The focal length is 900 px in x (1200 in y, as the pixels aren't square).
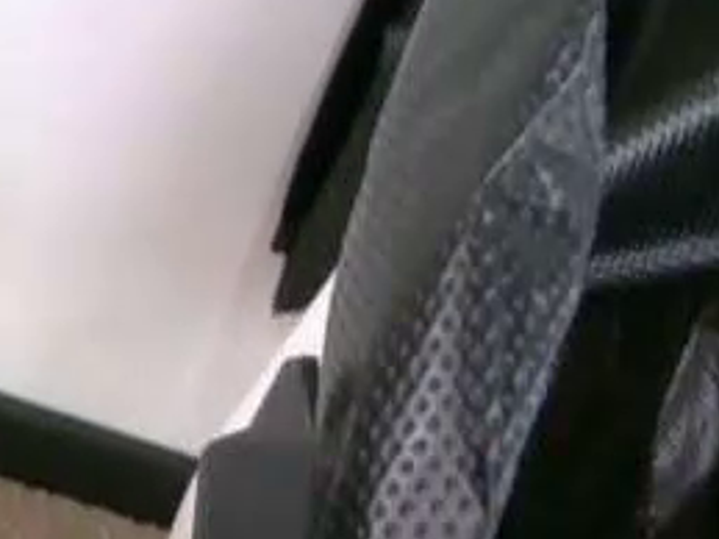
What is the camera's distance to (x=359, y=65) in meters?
0.370

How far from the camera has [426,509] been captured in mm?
79

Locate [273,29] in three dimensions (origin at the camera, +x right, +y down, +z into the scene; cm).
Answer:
(-3.8, -7.5, 38.8)

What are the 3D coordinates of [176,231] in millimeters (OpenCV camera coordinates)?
(-91, -13, 438)

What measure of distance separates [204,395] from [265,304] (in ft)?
0.208

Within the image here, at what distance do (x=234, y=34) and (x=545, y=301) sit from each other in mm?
319

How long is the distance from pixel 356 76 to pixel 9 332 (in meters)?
0.215

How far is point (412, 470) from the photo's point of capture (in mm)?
80

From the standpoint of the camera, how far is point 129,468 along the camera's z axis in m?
0.524

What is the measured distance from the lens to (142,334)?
47.2cm

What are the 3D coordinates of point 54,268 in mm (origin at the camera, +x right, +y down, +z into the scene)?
(-153, -1, 438)

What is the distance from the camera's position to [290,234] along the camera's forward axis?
402 millimetres

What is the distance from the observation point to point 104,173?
0.412m

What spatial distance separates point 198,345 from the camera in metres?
0.484

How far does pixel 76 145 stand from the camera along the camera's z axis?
40.1cm

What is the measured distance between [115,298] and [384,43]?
18.3 centimetres
